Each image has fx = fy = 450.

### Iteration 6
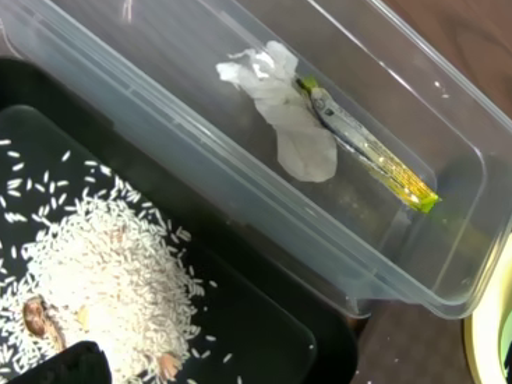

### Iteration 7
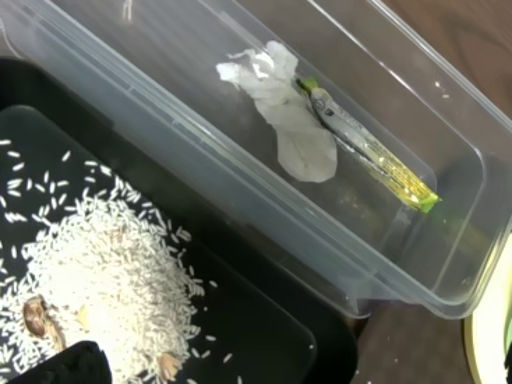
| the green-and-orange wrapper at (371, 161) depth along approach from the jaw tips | 224mm |
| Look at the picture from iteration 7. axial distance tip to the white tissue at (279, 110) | 223mm |
